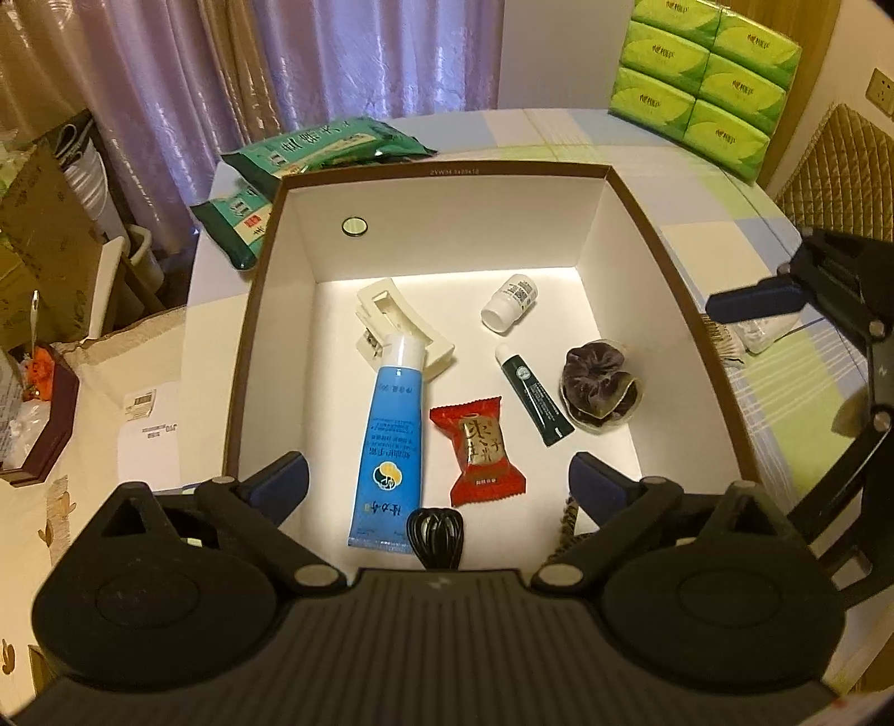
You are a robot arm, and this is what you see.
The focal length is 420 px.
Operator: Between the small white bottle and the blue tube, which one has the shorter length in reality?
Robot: small white bottle
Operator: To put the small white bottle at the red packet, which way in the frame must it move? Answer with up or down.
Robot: down
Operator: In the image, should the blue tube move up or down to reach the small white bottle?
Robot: up
